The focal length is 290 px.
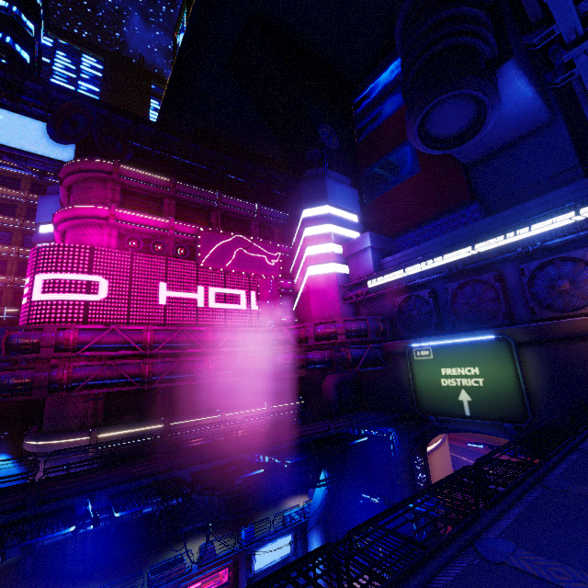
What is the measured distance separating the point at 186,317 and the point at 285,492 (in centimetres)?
2084

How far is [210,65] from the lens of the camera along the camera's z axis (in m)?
50.3

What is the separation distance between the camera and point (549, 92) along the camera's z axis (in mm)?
26141

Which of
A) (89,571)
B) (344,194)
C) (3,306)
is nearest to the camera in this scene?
(89,571)

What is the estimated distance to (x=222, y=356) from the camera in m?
26.3

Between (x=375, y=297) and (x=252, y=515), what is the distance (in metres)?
23.9

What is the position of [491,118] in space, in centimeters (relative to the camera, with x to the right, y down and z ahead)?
(1329, -1187, 1983)

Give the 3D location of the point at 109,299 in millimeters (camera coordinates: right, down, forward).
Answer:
(-14959, 485, 23875)

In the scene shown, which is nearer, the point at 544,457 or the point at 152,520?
the point at 544,457

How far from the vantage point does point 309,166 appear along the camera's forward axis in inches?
1930

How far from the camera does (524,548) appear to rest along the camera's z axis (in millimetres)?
6742

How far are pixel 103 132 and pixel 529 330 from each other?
127 ft

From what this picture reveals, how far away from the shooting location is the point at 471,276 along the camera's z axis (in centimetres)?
2452

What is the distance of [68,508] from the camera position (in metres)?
11.6

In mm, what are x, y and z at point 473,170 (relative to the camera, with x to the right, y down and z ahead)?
(19254, -13246, 31516)

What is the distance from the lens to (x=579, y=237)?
61.0ft

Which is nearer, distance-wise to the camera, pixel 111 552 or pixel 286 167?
pixel 111 552

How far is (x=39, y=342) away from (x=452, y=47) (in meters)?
34.7

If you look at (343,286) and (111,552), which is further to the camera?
(343,286)

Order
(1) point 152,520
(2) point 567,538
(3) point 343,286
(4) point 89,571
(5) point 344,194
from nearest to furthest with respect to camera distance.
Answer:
(2) point 567,538
(4) point 89,571
(1) point 152,520
(3) point 343,286
(5) point 344,194

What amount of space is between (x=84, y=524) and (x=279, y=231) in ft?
107

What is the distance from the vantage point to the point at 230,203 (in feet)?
112

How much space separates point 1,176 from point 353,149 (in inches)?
2228
